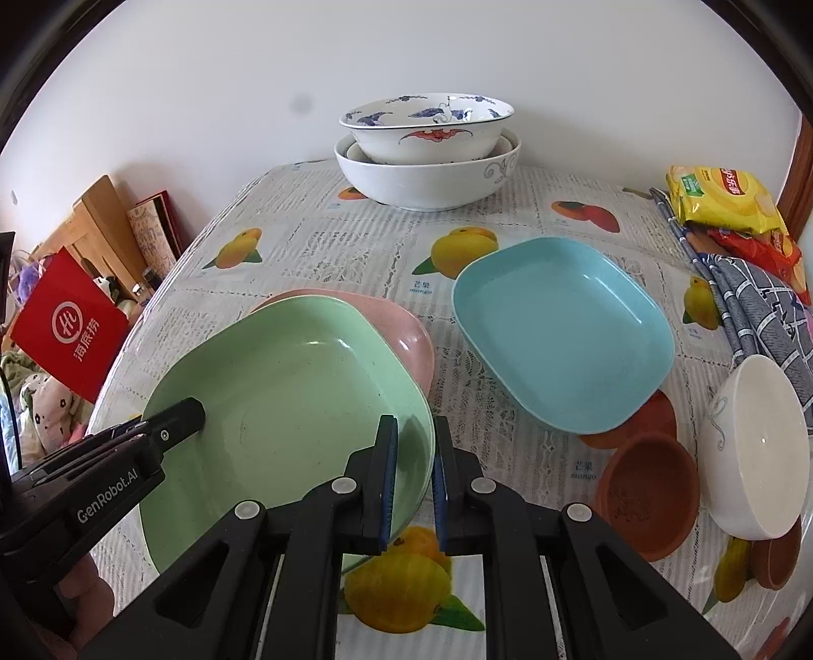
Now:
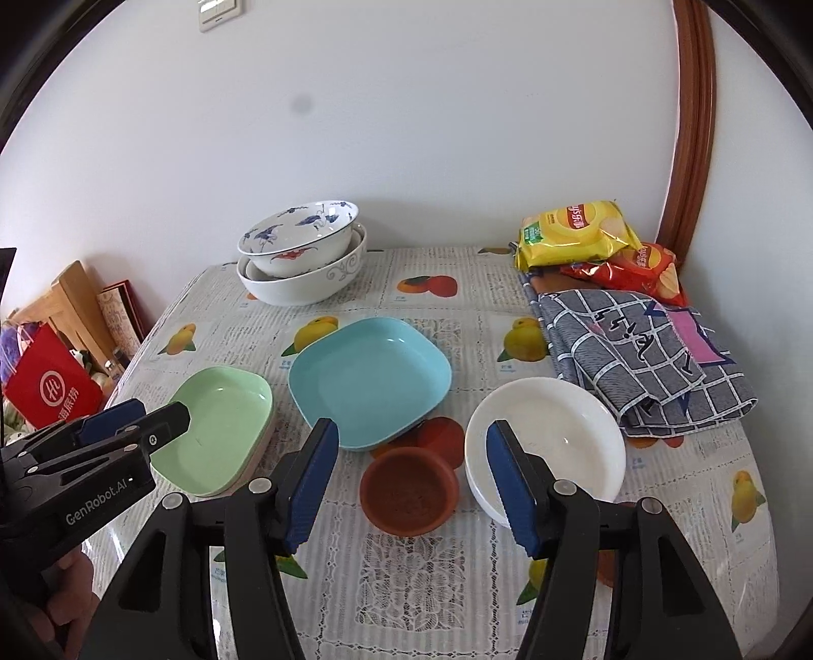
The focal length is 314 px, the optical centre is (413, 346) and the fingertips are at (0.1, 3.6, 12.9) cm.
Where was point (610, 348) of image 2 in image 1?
[790, 335]
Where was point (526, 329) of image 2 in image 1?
[701, 290]
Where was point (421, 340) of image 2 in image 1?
[624, 279]
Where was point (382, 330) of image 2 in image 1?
[568, 258]
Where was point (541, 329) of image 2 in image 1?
[713, 294]
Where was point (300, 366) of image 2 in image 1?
[463, 288]
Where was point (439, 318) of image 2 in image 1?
[620, 256]
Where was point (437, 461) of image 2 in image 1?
[681, 450]
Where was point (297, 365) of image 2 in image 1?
[459, 286]
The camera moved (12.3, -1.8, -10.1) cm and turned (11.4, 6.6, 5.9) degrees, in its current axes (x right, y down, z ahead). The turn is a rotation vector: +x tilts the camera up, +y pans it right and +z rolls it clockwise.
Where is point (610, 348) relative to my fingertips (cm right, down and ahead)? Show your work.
Match in image 1: (790, 335)
Lens distortion: too large to triangulate
Depth by eye ≈ 26.4 cm
Right of the camera ≈ 19.3 cm
Down from the camera ≈ 0.2 cm
From the fingertips = (right, down, depth) − fingertips = (19.3, 0.2, 26.4) − (0.1, 3.6, 12.9) = (19.2, -3.4, 13.5) cm
If I closed now, would that point be between the fingertips? no
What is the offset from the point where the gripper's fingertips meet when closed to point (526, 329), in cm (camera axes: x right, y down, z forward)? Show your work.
Match in image 1: (701, 290)
Lens distortion: too large to triangulate
Depth by eye ≈ 35.1 cm
Right of the camera ≈ 13.3 cm
Down from the camera ≈ -2.0 cm
From the fingertips = (right, down, depth) − fingertips = (13.3, -2.0, 35.1) − (0.1, 3.6, 12.9) = (13.2, -5.6, 22.2) cm
If I closed now, would that point be between the fingertips? no
